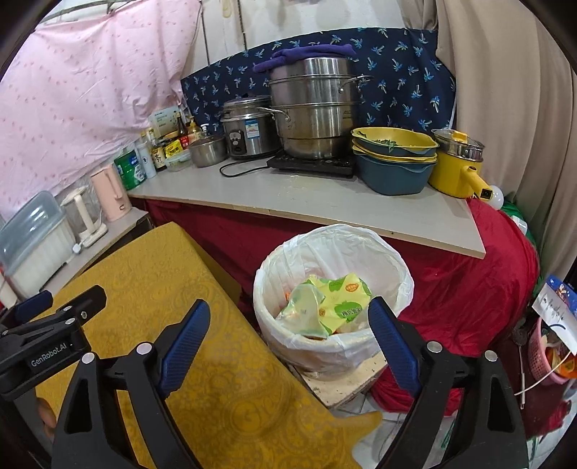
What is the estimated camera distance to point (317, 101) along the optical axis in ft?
1.663

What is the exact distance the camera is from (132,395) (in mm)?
44

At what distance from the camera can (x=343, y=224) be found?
0.428 m

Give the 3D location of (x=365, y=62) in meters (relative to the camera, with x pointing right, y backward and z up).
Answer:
(0.299, -0.632, 0.710)

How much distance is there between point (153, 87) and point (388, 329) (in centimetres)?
143.8

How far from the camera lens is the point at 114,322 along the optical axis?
0.321 metres

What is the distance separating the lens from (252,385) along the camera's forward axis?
0.238m

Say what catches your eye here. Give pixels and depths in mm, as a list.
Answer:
- bin (361,249): 428 mm
- trash (332,299): 344 mm
- grey counter (325,202): 515 mm

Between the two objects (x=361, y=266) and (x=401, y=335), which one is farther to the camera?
(x=361, y=266)

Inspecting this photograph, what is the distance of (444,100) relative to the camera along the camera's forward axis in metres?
0.502

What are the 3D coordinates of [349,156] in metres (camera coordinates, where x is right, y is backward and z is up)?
(0.181, -0.631, 0.262)

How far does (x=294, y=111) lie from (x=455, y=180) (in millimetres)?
479

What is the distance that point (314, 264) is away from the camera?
1.529ft

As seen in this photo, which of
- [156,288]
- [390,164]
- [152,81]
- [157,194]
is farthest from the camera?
[152,81]

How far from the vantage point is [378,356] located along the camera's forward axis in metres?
0.459

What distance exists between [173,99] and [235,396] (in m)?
1.489

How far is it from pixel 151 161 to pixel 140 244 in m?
0.653

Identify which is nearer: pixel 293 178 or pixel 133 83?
pixel 293 178
